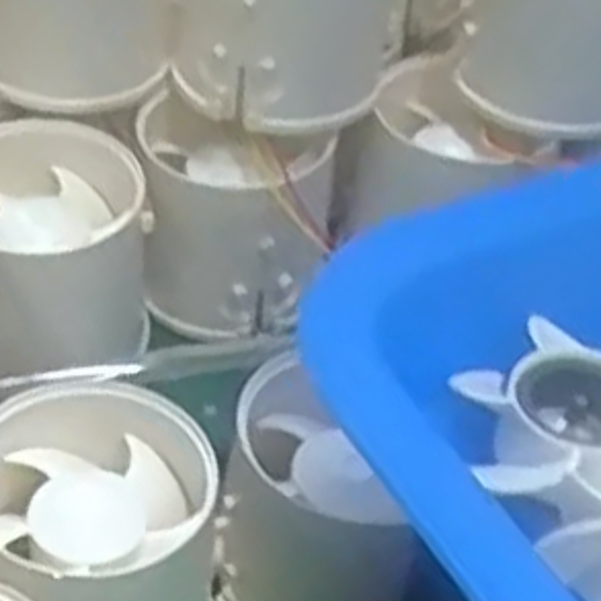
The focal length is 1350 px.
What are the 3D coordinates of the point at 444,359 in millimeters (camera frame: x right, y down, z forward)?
(26, 11, 252)

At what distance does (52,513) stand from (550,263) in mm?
111

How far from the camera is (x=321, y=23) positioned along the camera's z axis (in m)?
0.343

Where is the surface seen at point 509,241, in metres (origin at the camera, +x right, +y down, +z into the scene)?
(0.039, -0.011, 0.263)

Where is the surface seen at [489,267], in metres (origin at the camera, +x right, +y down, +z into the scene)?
(0.035, -0.006, 0.260)

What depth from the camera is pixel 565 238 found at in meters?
0.269

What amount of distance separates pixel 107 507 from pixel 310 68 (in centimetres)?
12.9

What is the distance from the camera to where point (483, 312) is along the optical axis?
0.258 metres

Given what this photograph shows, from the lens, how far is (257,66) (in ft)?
1.103

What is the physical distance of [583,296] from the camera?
270 mm

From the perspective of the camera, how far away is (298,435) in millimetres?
292

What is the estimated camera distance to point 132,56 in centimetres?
36.3

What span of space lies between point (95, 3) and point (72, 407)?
0.390ft

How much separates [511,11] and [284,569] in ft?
0.525

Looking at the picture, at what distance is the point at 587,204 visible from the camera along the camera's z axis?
10.68 inches

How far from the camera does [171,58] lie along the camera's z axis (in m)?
0.365
